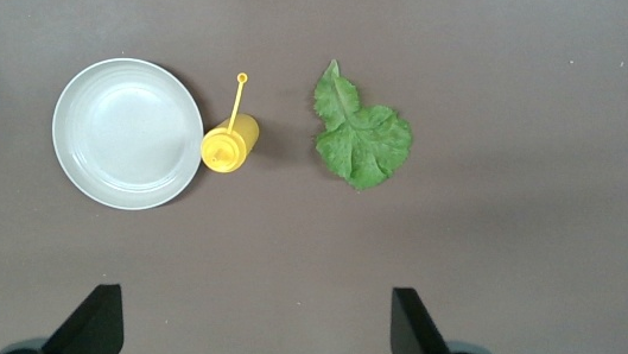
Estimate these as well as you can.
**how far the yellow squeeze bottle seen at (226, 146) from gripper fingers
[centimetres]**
I'd put it at 30.4 centimetres.

